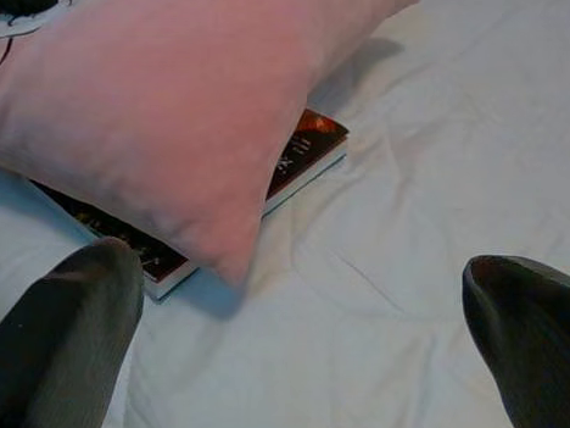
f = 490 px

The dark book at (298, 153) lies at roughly 380 mm from the camera.
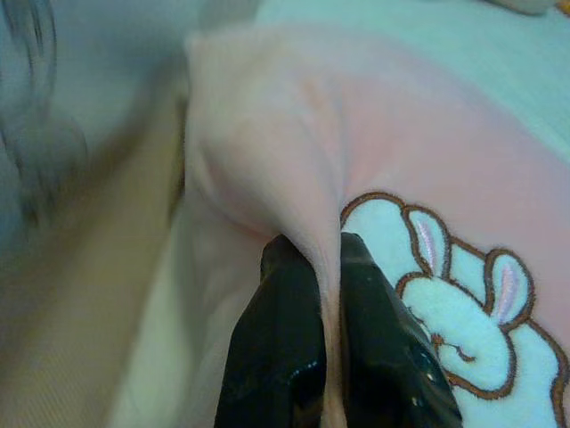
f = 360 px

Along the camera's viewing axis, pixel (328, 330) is 68 mm out.
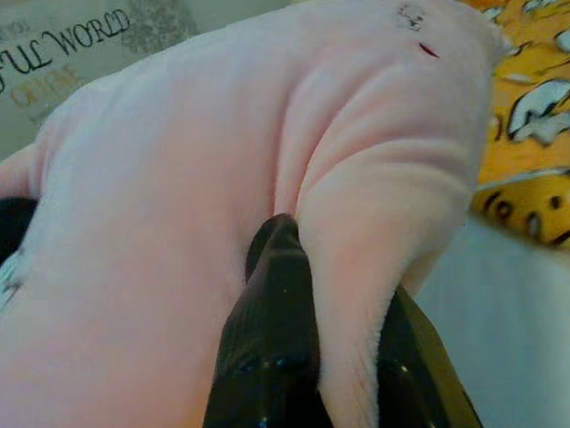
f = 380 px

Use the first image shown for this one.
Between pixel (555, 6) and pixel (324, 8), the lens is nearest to pixel (324, 8).
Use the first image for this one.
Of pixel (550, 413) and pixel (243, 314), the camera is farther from pixel (243, 314).
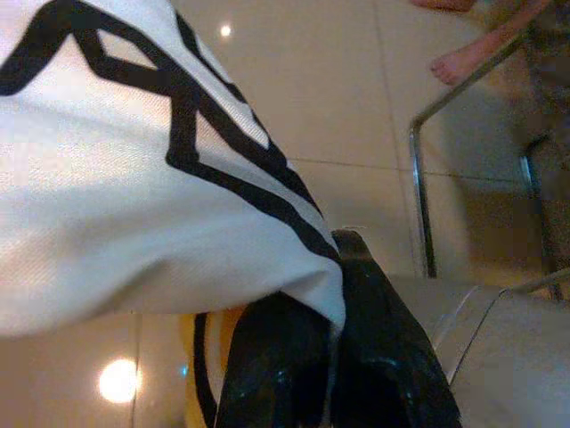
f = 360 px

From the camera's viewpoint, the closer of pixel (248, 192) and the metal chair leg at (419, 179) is pixel (248, 192).
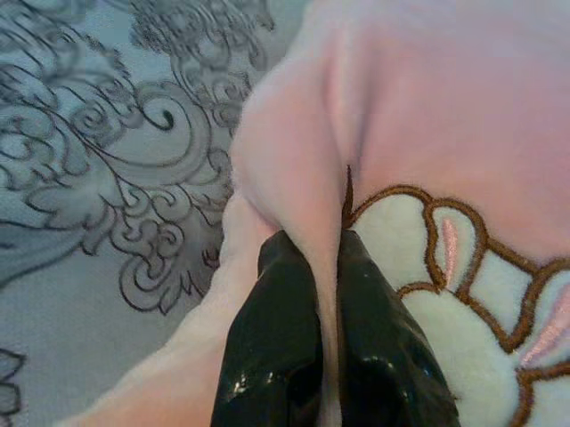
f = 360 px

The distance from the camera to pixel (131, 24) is 222 mm.
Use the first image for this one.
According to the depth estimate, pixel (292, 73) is 297 mm from the camera.
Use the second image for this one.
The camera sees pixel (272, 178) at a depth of 86 mm.
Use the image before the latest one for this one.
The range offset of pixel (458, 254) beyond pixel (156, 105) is 743 mm.
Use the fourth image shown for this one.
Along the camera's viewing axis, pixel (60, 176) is 58 mm out.
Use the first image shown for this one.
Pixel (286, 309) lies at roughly 298 mm from the camera.
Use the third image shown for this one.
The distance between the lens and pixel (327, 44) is 141 mm.
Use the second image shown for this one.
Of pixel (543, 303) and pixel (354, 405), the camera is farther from pixel (543, 303).
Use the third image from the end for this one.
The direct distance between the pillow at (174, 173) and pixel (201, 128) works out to 18 mm.
